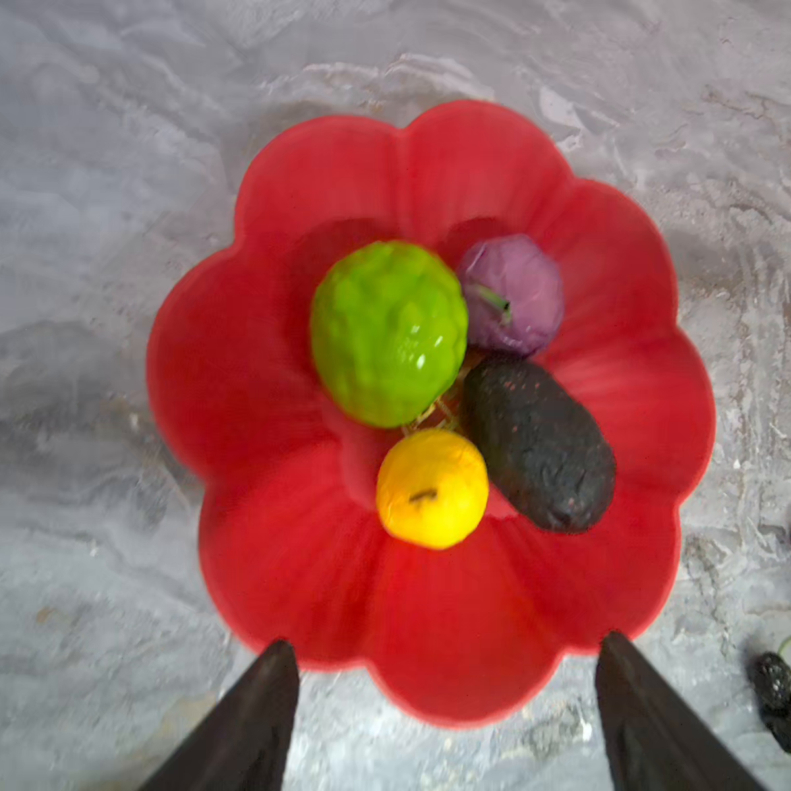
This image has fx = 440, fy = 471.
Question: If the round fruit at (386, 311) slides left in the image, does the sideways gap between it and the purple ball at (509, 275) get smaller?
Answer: no

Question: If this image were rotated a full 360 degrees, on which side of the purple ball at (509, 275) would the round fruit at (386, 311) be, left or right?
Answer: left

